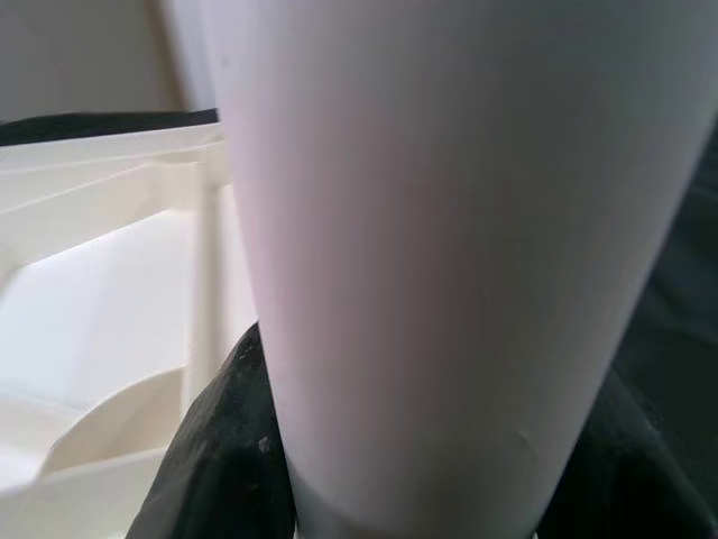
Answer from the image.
From where the picture was taken, point (375, 131) is about 0.04 metres away.
The z-distance from the camera to point (167, 459) is 0.06 metres.
The estimated distance from point (631, 393) to point (328, 102) is 0.06 metres.
Along the camera's viewing axis, point (235, 428) is 0.06 metres out.
Point (500, 180) sits 0.04 metres from the camera.
